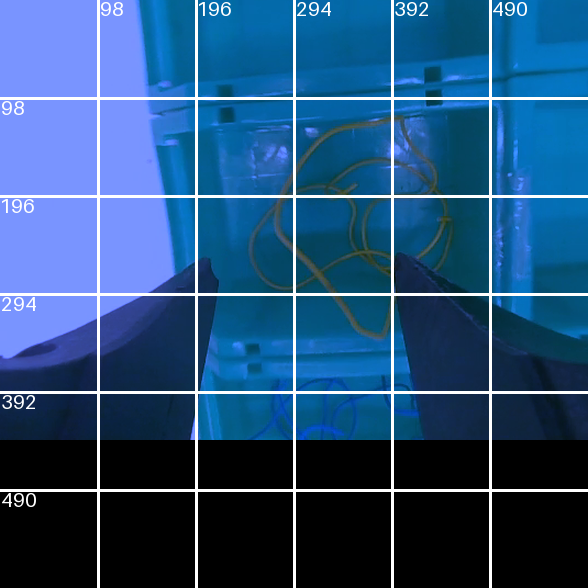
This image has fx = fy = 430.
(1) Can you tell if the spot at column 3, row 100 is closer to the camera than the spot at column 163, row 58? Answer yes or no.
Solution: No
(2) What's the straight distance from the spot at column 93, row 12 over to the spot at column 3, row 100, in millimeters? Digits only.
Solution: 84
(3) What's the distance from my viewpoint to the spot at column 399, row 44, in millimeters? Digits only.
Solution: 245
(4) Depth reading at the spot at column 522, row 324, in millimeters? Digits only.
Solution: 84
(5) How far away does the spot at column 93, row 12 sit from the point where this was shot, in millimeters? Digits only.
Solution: 262
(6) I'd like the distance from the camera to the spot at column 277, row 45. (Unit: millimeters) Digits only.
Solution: 253
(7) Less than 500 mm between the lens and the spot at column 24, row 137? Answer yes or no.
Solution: Yes
